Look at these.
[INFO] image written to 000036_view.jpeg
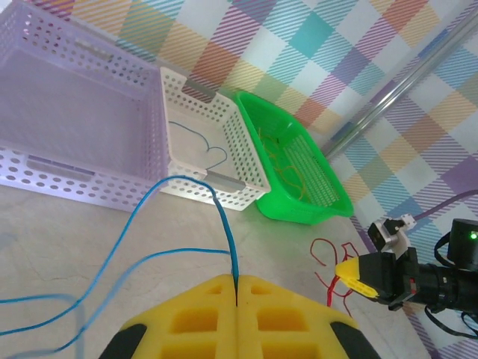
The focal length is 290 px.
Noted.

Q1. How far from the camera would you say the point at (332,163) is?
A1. The estimated depth of the point at (332,163) from the camera is 1.075m.

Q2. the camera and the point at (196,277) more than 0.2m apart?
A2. yes

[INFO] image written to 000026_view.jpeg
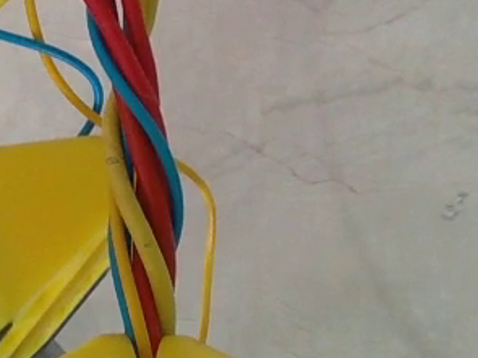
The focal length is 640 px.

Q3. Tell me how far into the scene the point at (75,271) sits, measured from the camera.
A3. The z-distance from the camera to the point at (75,271) is 0.119m.

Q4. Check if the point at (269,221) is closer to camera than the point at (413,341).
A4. no

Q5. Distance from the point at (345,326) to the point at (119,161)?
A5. Measured point to point, the point at (119,161) and the point at (345,326) are 0.182m apart.

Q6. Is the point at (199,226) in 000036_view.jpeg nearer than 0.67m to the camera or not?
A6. yes

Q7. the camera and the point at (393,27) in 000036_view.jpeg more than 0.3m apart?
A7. yes

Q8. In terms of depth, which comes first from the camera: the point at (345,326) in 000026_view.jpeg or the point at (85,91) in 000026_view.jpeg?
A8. Checking the point at (345,326) in 000026_view.jpeg against the point at (85,91) in 000026_view.jpeg, the one with less depth is the point at (345,326) in 000026_view.jpeg.

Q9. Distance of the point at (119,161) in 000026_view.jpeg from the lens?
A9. The range from the camera to the point at (119,161) in 000026_view.jpeg is 0.094m.

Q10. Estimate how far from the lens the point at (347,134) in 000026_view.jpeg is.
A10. The distance between the lens and the point at (347,134) in 000026_view.jpeg is 0.269m.

